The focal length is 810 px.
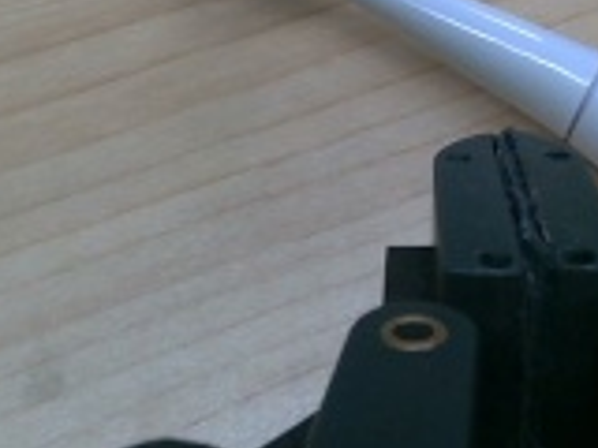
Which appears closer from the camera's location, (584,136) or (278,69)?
(584,136)

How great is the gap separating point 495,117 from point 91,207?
71 millimetres

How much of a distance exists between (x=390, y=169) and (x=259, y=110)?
26 millimetres

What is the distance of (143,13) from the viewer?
15.6cm

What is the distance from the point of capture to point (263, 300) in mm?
133

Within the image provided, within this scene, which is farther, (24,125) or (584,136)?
(24,125)

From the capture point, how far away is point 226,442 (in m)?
0.125

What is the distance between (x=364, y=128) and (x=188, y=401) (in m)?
0.054

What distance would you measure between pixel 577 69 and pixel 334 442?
0.289 ft

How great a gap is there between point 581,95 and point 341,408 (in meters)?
0.083

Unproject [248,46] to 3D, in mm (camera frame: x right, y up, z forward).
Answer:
(-9, 33, 152)

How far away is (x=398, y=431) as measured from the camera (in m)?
0.061

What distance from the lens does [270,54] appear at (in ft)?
0.495

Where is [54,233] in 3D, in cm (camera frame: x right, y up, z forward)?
(-3.9, -0.1, 14.0)

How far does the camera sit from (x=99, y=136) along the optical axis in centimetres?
14.7

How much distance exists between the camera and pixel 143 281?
0.445 feet

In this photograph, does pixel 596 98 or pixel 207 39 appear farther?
pixel 207 39

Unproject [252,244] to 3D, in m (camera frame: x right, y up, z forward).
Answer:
(-0.007, -0.003, 0.137)

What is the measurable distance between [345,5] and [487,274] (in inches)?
3.62

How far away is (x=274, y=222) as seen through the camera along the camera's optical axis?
138 mm

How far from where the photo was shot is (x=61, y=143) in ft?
0.481
